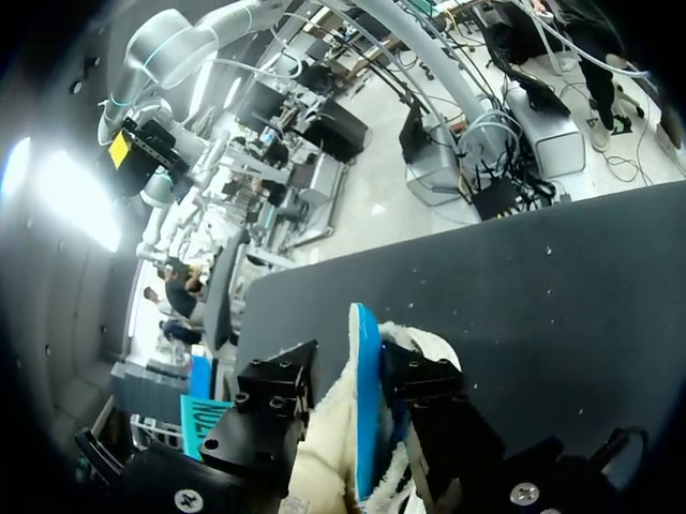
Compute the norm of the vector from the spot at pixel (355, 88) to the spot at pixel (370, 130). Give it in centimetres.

177

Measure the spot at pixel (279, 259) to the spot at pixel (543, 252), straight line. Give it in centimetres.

137

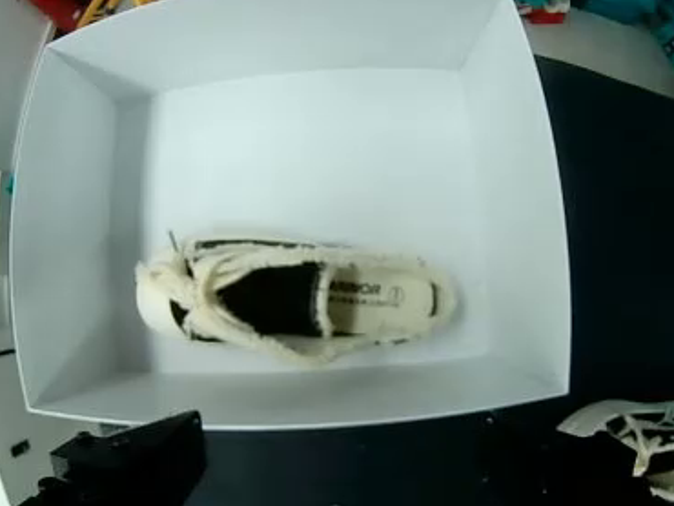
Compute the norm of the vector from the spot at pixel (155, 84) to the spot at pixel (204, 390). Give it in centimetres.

30

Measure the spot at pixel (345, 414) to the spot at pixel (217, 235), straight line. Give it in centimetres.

21

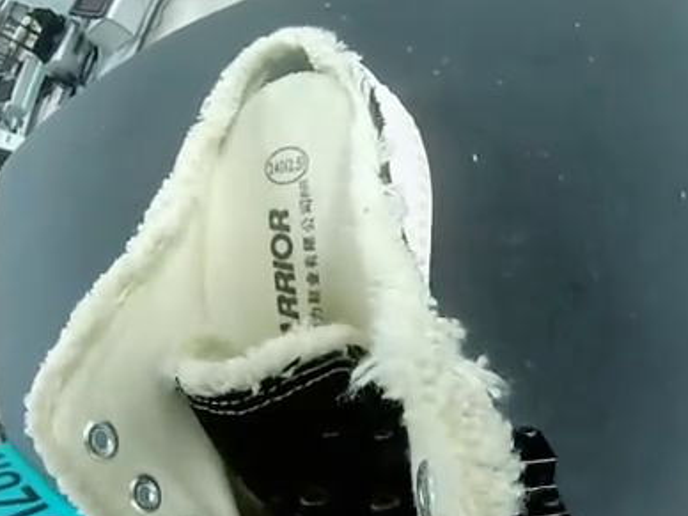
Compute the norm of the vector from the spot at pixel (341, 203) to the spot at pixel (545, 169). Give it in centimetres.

7

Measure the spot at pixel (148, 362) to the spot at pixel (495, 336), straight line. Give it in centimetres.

11

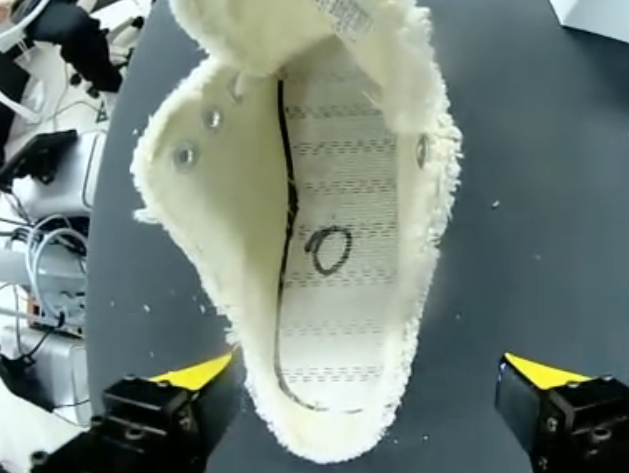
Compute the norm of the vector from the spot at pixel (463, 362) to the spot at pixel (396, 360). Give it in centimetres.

7

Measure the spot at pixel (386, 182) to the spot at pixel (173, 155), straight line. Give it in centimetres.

11

